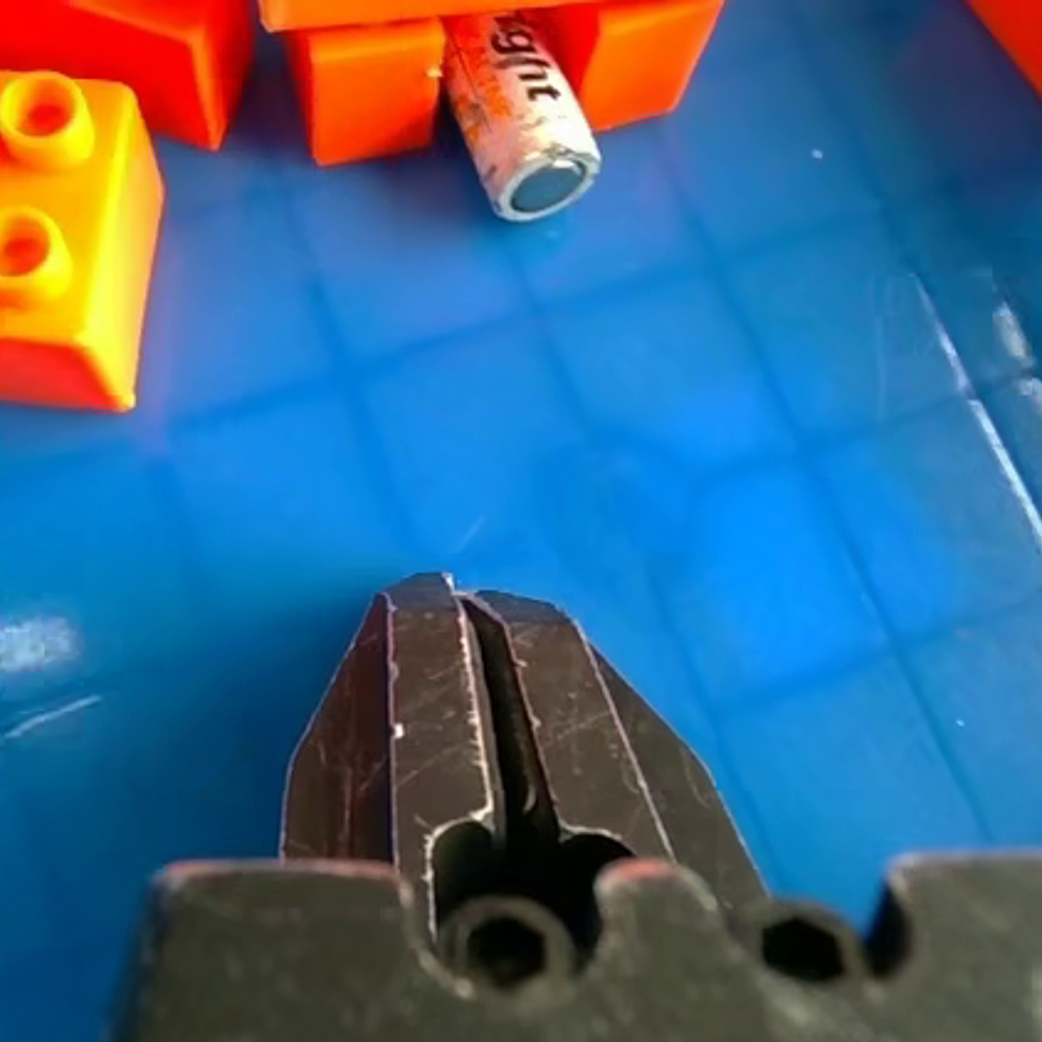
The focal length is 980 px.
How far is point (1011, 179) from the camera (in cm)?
12.8
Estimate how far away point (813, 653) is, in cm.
11.1
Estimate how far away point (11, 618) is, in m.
0.106
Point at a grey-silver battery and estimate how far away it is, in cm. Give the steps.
Pixel: (517, 112)
Edge pixels: (463, 131), (569, 86)
Span in the image = sqrt((569 - 463)^2 + (131 - 86)^2) = 115 px
Real span ≈ 1.3 cm
Depth = focal length * real span / span in the image = 980 * 1.3 / 115 = 11.1 cm
